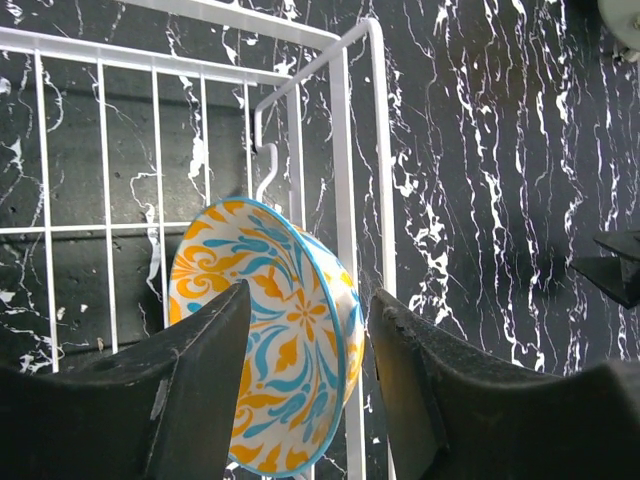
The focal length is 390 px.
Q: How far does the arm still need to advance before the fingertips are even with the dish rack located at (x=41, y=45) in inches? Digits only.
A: 4.1
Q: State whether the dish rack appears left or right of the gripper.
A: left
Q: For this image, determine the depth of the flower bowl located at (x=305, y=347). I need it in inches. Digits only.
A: 7.8
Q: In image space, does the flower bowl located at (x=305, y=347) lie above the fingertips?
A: no
